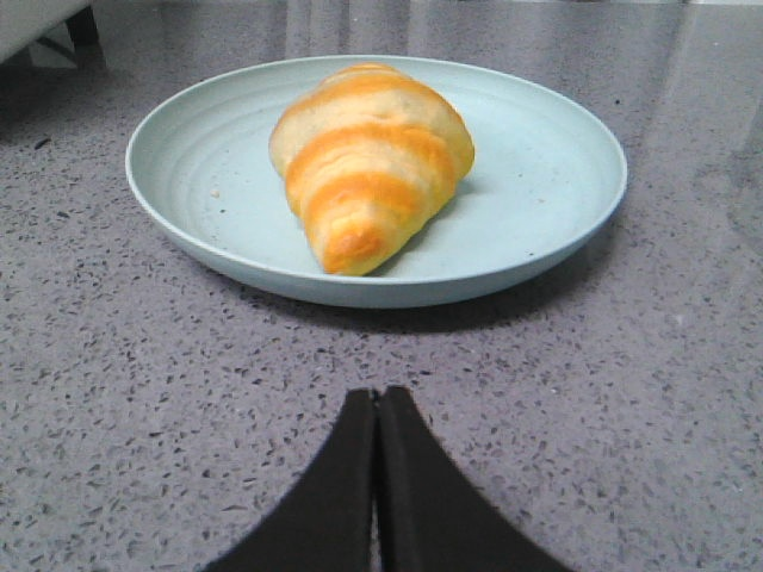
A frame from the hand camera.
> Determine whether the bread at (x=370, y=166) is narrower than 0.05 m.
Nope.
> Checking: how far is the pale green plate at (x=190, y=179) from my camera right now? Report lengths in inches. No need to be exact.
10 in.
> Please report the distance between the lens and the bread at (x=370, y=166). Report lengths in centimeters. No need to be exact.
21 cm.
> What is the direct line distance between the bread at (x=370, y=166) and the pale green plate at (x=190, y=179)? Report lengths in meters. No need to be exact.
0.09 m.
